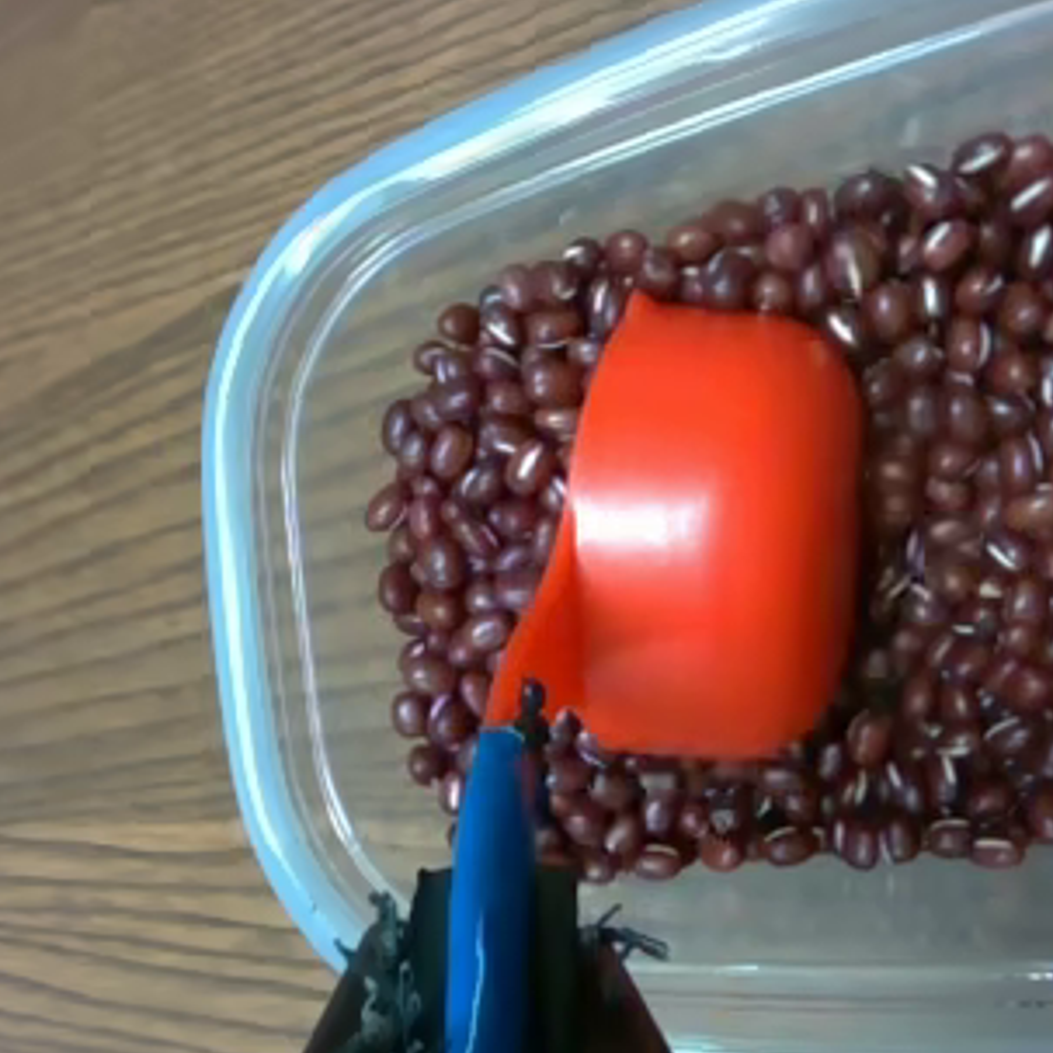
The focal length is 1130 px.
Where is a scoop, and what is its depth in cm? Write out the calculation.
Location: (686, 620)
Edge pixels: (653, 750), (734, 313)
Size in pixels = sqrt((734 - 653)^2 + (750 - 313)^2) = 444 px
Actual size ≈ 5.7 cm
Distance from the camera = focal length * actual size / size in pixels = 1130 * 5.7 / 444 = 14.5 cm
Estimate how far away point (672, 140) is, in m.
0.138
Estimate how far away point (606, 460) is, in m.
0.136
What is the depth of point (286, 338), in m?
0.155
